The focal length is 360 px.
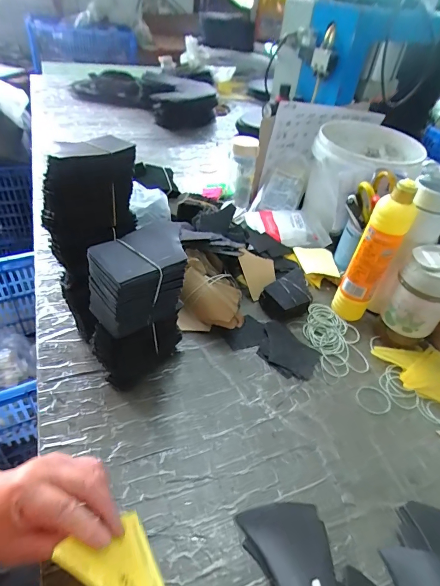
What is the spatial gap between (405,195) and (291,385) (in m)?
0.295

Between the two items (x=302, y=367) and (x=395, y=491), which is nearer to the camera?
(x=395, y=491)

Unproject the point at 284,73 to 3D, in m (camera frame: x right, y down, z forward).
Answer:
(0.160, -0.546, 0.899)

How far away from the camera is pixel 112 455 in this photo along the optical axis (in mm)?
399

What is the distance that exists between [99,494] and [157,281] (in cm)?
19.4

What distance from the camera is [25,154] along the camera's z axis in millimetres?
1174

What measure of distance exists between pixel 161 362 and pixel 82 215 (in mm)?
216

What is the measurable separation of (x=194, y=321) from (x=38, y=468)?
292mm

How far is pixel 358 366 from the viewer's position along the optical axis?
53.7 centimetres

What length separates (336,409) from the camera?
482mm

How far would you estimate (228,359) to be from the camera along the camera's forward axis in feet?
1.706

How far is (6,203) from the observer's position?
126.8 centimetres

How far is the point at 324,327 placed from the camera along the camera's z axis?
581mm

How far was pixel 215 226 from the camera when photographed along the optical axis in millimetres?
607

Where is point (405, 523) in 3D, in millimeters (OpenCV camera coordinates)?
(195, 243, 381)

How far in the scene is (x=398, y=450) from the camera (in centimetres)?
44.4

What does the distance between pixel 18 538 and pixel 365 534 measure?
12.77 inches

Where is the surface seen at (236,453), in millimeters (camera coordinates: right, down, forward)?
(19, 186, 420)

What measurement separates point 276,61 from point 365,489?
960mm

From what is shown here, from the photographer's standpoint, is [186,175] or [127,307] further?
[186,175]

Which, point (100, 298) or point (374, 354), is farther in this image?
point (374, 354)

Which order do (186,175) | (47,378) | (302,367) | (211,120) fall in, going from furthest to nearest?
(211,120) → (186,175) → (302,367) → (47,378)

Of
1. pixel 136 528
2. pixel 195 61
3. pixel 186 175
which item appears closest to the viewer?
pixel 136 528
